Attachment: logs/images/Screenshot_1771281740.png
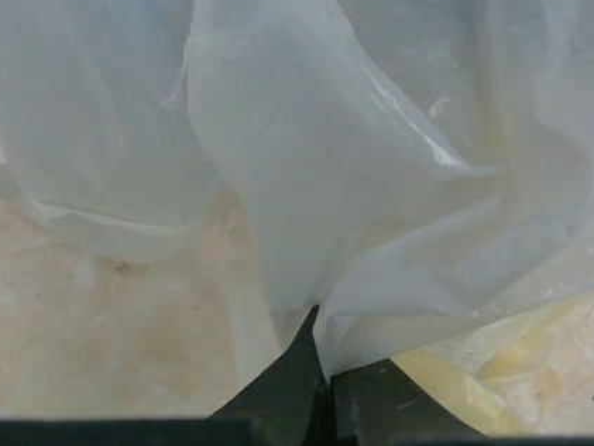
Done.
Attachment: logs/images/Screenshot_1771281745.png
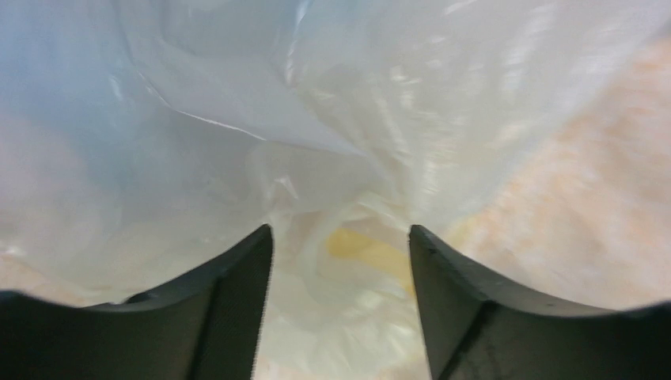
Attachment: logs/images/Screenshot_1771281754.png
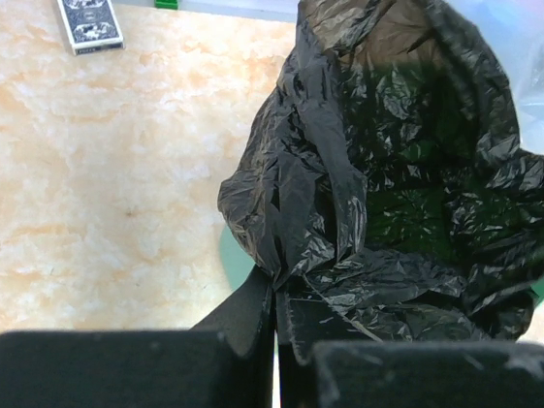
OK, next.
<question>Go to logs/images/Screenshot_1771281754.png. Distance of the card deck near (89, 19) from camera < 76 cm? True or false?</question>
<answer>true</answer>
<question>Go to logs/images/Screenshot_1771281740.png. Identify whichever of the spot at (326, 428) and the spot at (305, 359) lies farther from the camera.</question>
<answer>Looks like the spot at (305, 359).</answer>
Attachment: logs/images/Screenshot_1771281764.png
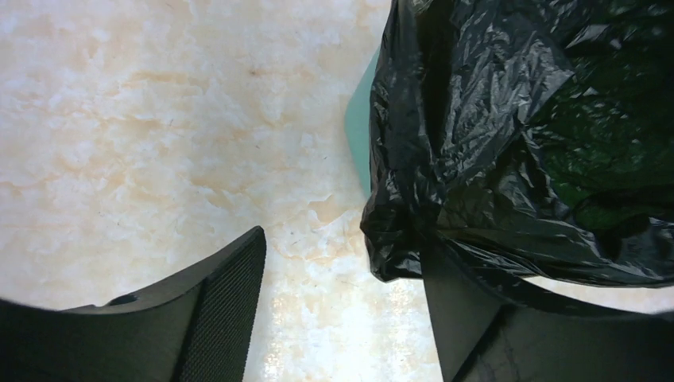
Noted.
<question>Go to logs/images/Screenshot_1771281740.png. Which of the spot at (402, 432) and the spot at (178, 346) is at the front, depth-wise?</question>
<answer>The nearer one is the spot at (402, 432).</answer>
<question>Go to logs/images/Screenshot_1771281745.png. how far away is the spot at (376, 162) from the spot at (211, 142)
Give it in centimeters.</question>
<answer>It comes to 13.0 cm.</answer>
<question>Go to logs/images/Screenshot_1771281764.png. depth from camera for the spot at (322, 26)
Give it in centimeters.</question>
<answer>Around 40.4 cm.</answer>
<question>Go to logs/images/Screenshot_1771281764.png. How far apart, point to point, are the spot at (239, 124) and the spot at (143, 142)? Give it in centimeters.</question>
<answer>approx 9.5 cm</answer>
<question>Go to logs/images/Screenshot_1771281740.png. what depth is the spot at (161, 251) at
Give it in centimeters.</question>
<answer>Maybe 28.8 cm.</answer>
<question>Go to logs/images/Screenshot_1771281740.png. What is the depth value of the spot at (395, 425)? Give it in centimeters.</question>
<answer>7.7 cm or so.</answer>
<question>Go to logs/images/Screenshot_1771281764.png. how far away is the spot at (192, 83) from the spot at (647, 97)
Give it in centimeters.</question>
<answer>I'd say 40.8 cm.</answer>
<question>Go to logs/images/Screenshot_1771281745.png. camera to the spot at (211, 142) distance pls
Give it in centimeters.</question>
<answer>Looks like 26.4 cm.</answer>
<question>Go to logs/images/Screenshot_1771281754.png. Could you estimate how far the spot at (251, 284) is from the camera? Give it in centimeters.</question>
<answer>Its depth is about 10.9 cm.</answer>
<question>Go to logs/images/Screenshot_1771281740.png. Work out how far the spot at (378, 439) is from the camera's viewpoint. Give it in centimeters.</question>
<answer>7.0 cm or so.</answer>
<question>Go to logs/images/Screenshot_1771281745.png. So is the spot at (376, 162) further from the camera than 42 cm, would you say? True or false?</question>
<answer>false</answer>
